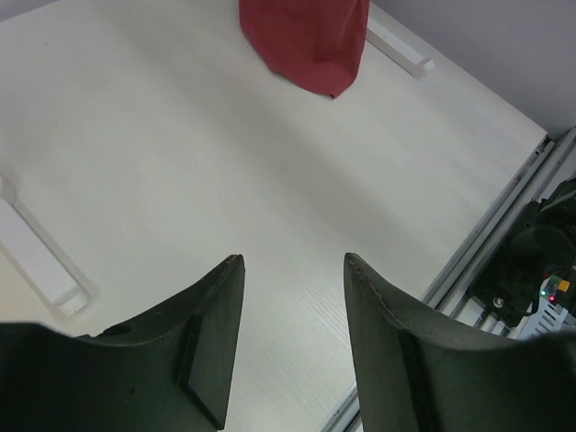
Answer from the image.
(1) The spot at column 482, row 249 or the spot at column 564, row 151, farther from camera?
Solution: The spot at column 564, row 151.
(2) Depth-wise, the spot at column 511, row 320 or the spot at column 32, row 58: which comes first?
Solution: The spot at column 511, row 320.
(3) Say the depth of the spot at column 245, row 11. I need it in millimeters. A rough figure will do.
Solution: Approx. 589 millimeters.
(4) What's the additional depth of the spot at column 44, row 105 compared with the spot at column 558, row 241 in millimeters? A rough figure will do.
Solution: Approx. 100 millimeters.
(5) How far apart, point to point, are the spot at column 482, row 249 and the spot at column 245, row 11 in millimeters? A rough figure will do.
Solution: Approx. 521 millimeters.
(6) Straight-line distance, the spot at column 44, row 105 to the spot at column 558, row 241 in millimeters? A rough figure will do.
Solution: Approx. 652 millimeters.
